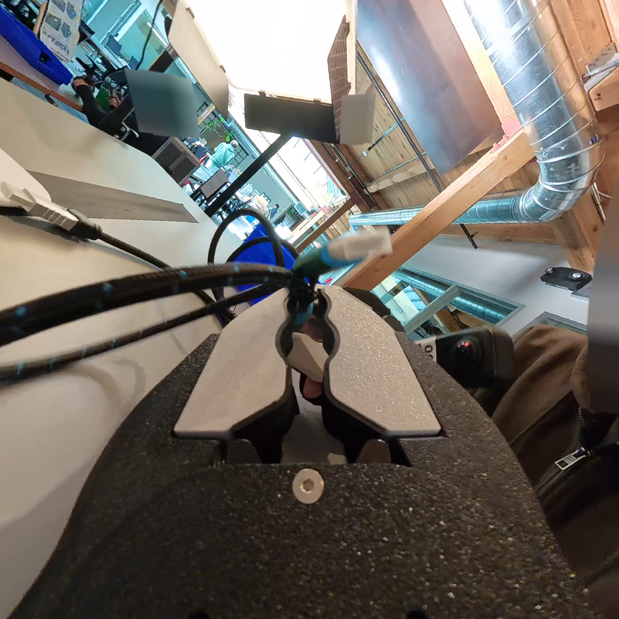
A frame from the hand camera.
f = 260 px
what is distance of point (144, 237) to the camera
29.3 cm.
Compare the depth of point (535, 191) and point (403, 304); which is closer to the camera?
Point (535, 191).
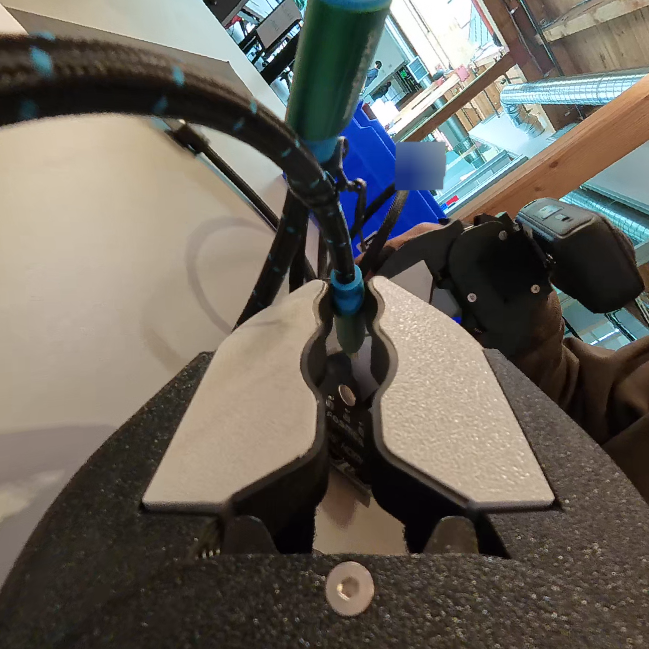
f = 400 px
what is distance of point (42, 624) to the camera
5.4 cm.
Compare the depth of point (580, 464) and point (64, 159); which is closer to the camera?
Point (580, 464).
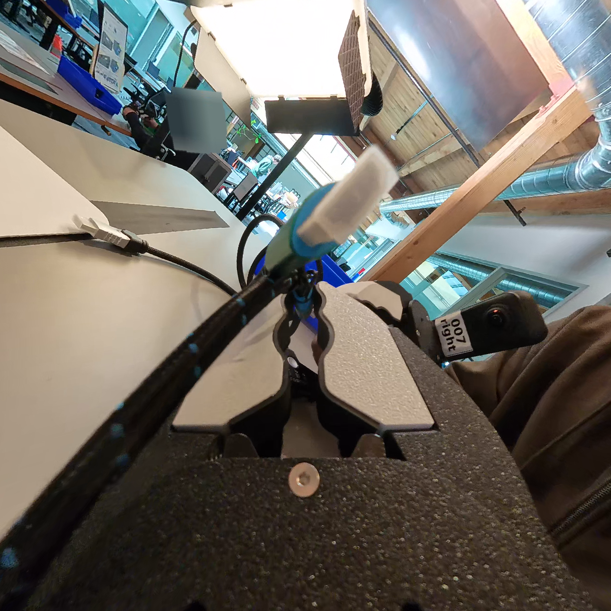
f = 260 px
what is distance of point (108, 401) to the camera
13.7 cm.
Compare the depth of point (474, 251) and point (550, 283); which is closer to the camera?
Point (550, 283).
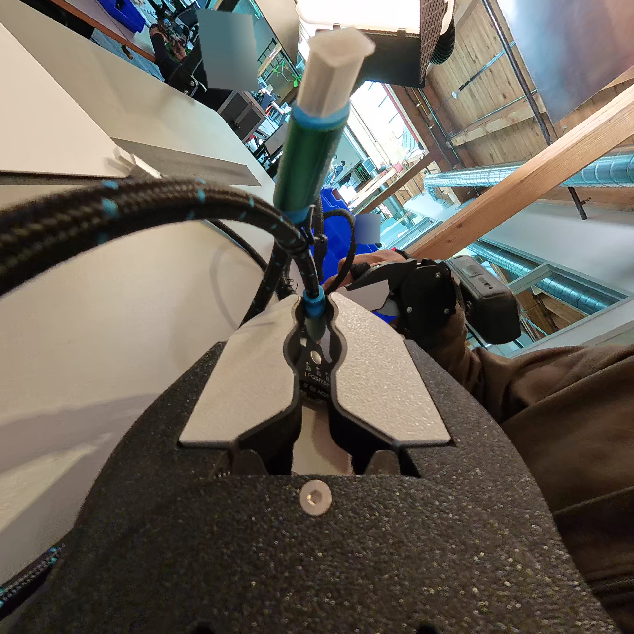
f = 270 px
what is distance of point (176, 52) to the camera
189.8 cm.
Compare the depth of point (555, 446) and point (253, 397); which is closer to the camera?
Point (253, 397).
